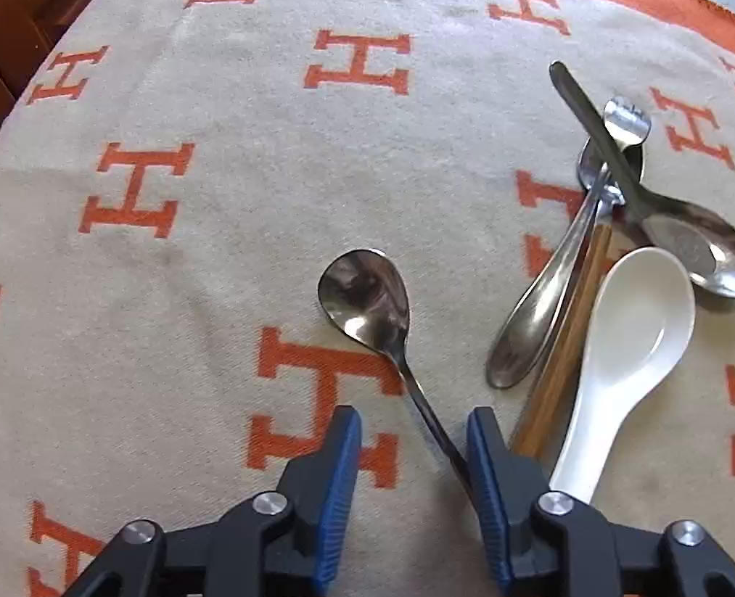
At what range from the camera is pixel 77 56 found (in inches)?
7.74

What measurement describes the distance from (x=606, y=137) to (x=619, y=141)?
2.3 centimetres

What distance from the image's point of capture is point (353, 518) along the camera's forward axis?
120 millimetres

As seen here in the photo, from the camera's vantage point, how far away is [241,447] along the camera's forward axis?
5.02 inches

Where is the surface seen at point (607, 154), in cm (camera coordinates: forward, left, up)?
(13.6, -8.4, 5.2)

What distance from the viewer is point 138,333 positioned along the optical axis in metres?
0.14

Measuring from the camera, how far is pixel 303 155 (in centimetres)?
16.3

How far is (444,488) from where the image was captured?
12.3 centimetres

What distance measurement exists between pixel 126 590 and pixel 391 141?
163 millimetres

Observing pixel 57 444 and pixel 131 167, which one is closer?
pixel 57 444

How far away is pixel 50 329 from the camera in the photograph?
5.53 inches

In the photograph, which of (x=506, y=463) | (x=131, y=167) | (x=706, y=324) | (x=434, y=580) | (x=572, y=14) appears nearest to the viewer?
(x=506, y=463)

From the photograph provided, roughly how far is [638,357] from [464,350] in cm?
6.1

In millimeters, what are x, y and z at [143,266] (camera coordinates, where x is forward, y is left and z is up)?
(148, 82, 11)

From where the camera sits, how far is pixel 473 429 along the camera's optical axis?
4.27 inches

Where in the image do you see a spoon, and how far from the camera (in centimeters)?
(366,299), 14.1 centimeters

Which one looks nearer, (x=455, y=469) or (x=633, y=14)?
(x=455, y=469)

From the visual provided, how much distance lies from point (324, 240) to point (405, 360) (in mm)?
49
